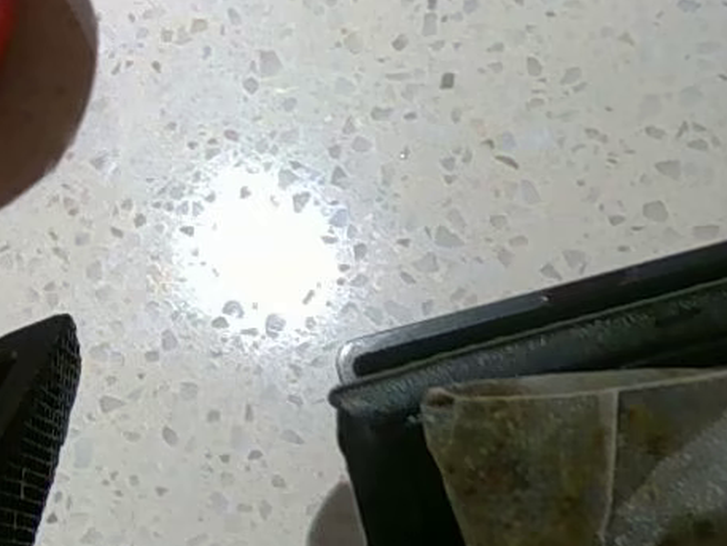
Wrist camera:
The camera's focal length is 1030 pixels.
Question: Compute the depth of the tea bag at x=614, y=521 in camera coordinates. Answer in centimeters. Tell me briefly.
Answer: The distance from the camera to the tea bag at x=614, y=521 is 10.5 cm.

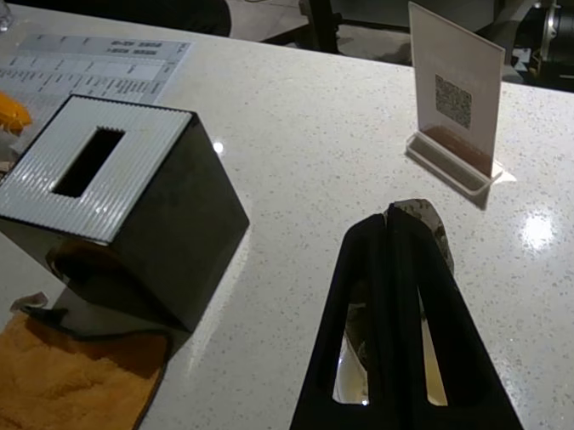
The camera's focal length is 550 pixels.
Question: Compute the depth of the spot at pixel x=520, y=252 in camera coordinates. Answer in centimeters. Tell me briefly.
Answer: The distance from the camera to the spot at pixel x=520, y=252 is 47.3 cm.

